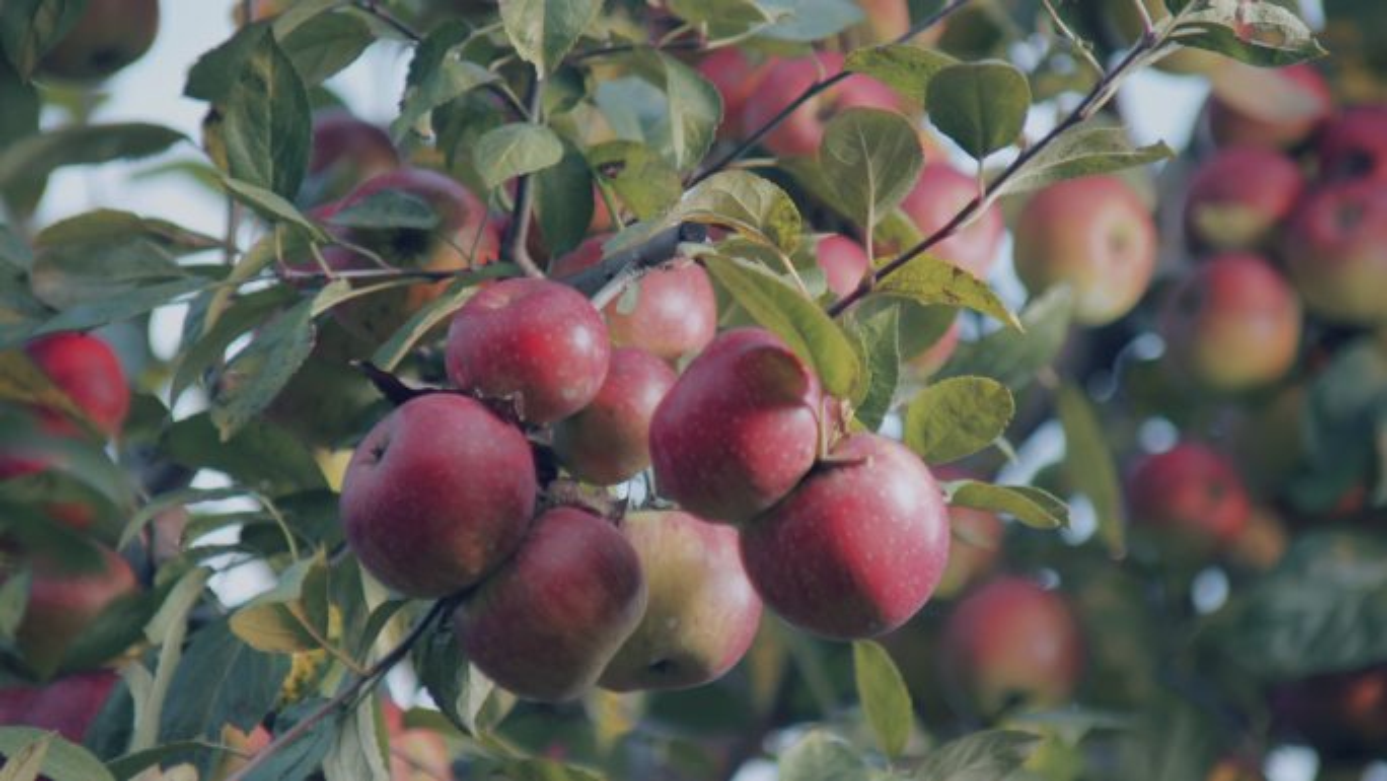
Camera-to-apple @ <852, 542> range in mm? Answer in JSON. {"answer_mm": 1107}
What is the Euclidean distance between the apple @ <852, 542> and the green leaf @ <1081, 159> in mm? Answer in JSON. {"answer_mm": 160}
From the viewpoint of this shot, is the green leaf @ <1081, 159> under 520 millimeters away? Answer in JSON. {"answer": false}
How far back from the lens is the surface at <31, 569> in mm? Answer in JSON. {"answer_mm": 1401}
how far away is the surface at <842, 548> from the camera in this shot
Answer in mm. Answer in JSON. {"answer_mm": 1107}
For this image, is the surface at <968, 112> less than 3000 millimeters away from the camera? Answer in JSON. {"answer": true}
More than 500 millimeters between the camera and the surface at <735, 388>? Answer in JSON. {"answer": true}
